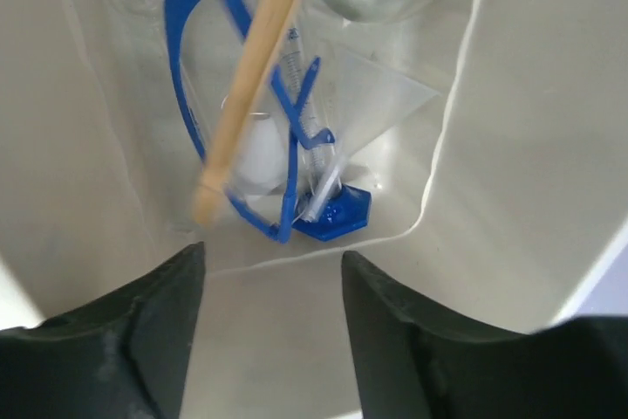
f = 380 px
Is the white bin at pixel (52, 159) less than 100 millimeters away from the gripper tips or not?
yes
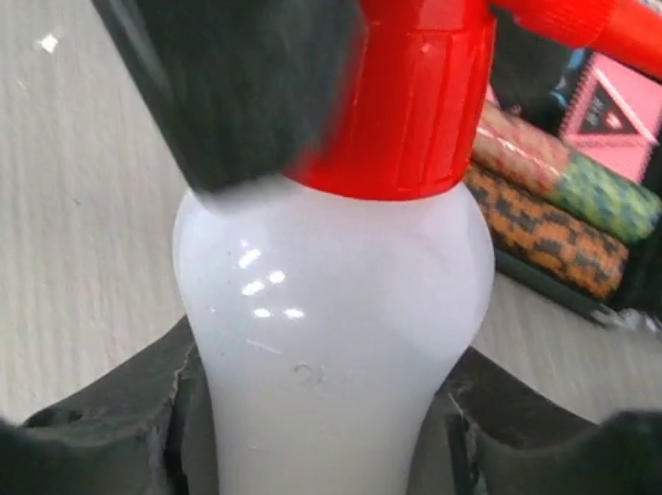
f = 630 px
Is the pink card at pixel (611, 126) less than 200 millimeters away from the gripper tips or not?
no
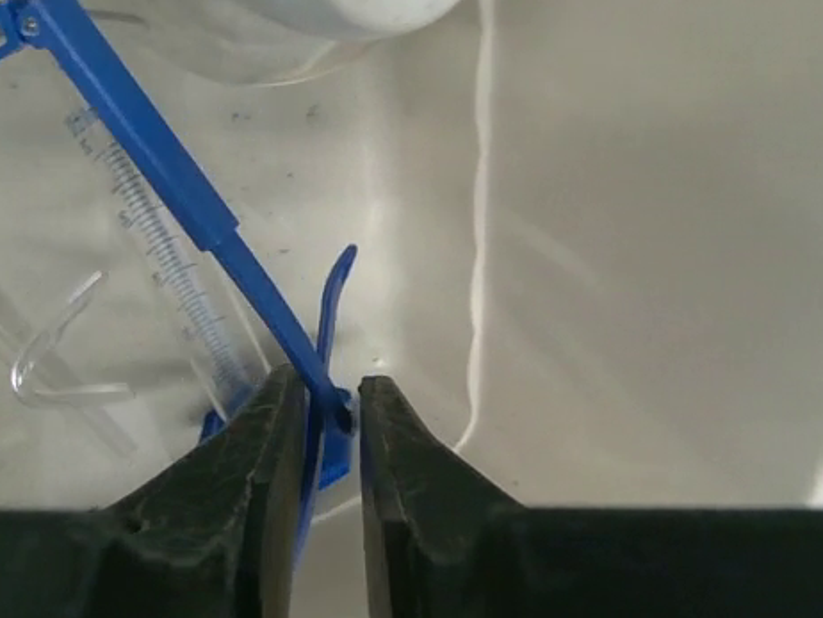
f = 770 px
Is the white bin at pixel (647, 171) less than 200 millimeters away from the gripper tips or not?
yes
